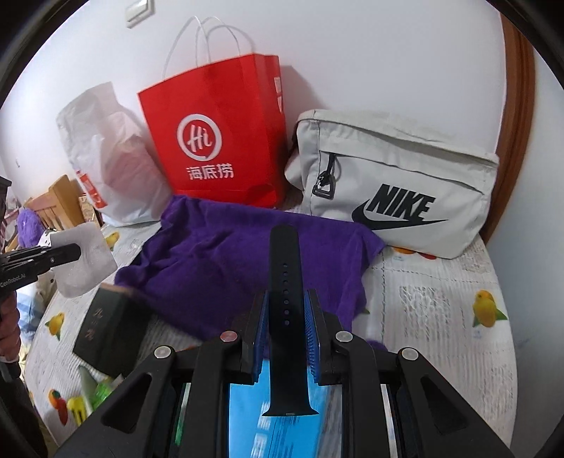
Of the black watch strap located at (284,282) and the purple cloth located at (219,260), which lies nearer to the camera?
the black watch strap
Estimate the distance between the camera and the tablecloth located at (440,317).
about 219 mm
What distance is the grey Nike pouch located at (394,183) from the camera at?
about 255 mm
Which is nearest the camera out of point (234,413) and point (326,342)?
point (326,342)
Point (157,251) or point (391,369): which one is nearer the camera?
point (391,369)
